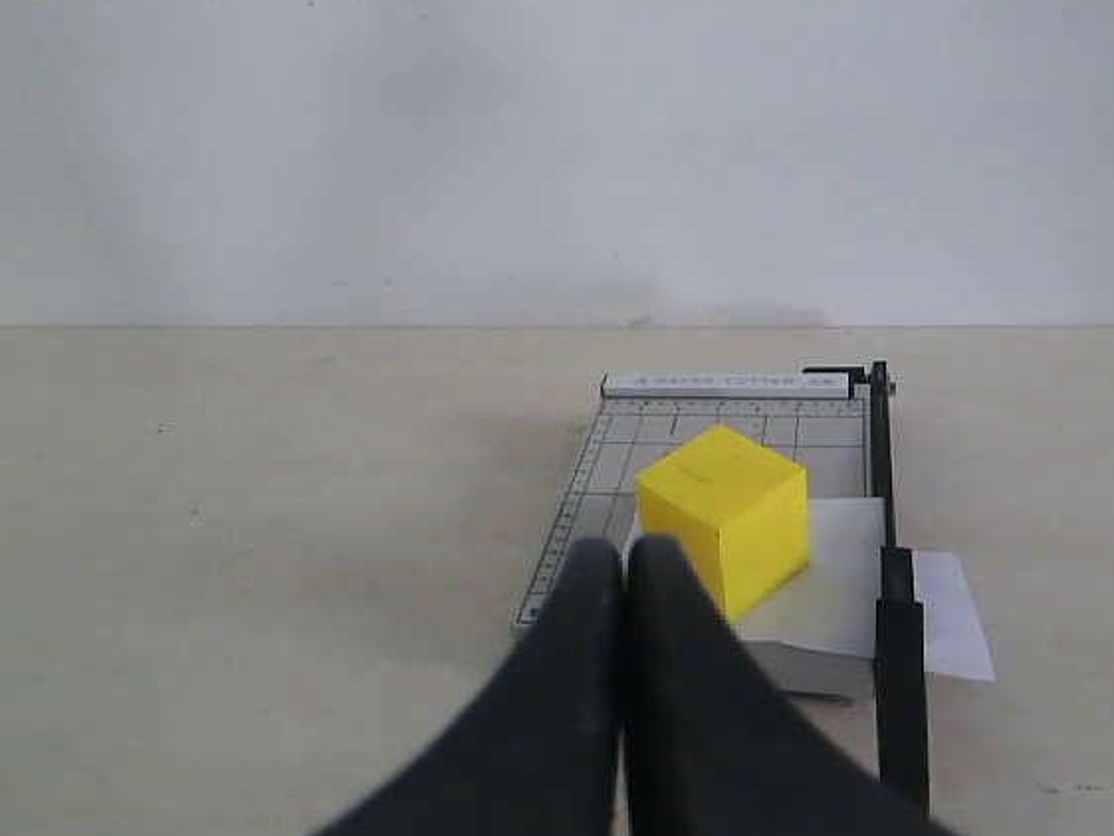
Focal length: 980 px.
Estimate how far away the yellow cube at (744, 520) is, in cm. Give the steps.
Actual size ≈ 8.4 cm
Endpoints: (677, 450), (795, 573)
Size in the image = √((795 - 677)² + (573 - 450)²) = 170 px
Distance from the camera = focal length · actual size / size in the image = 980 · 8.4 / 170 = 48.4 cm
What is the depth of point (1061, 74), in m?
0.640
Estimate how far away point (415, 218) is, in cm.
81.7
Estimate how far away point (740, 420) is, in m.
0.619
